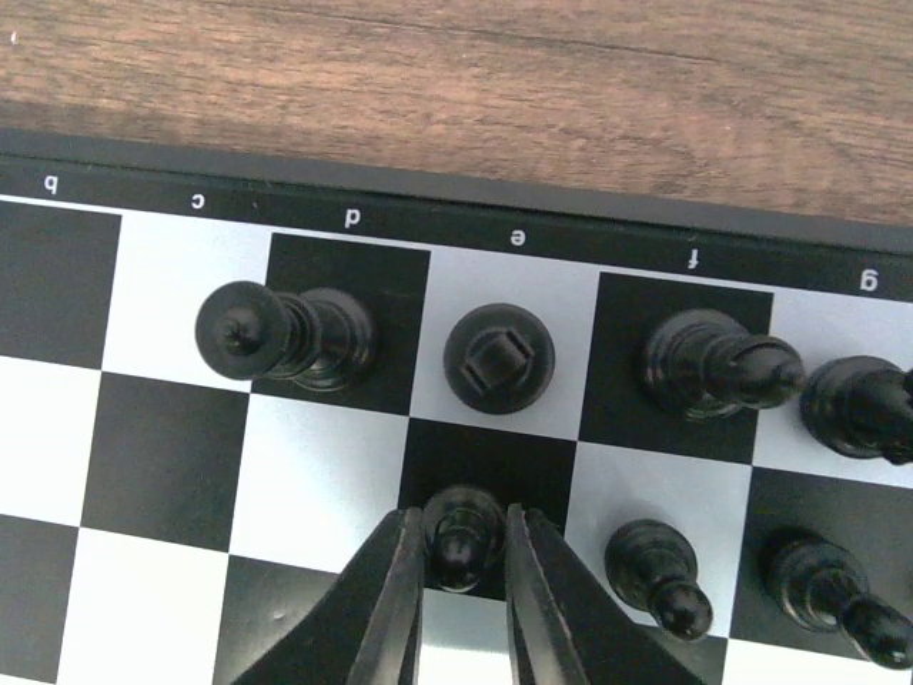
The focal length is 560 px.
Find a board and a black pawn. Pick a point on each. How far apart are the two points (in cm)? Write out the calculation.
Board: at (186, 505), depth ~ 10.9 cm
Black pawn: at (651, 562), depth ~ 9.1 cm
Difference across the image ~ 8.5 cm
Depth difference = 10.9 - 9.1 = 1.8 cm
Straight-line distance = sqrt(difference across the image**2 + depth difference**2) = sqrt(8.5**2 + 1.8**2) = 8.7 cm
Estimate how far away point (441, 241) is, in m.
0.106
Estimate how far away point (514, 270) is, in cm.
10.4
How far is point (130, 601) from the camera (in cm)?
10.9
